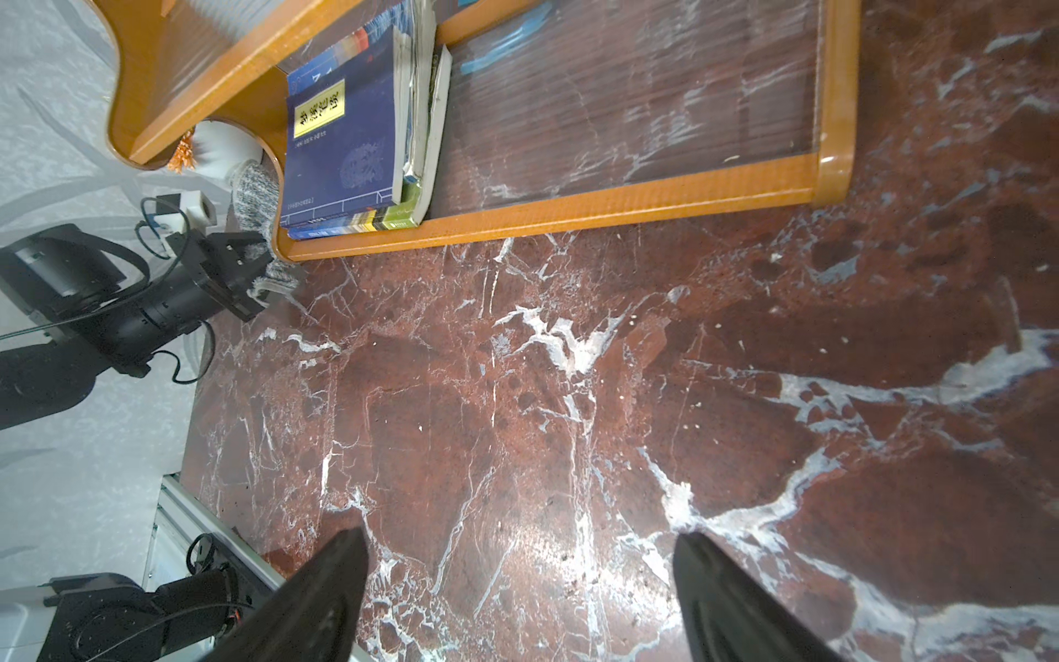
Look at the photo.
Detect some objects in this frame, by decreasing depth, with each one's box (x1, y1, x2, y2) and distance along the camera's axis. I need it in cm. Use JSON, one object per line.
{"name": "orange tassel", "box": [167, 127, 196, 174], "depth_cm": 48.6}
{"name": "blue book", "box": [281, 27, 412, 227], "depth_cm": 33.6}
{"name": "orange wooden shelf", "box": [90, 0, 860, 261], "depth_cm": 31.1}
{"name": "blue book", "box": [287, 46, 452, 241], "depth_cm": 30.3}

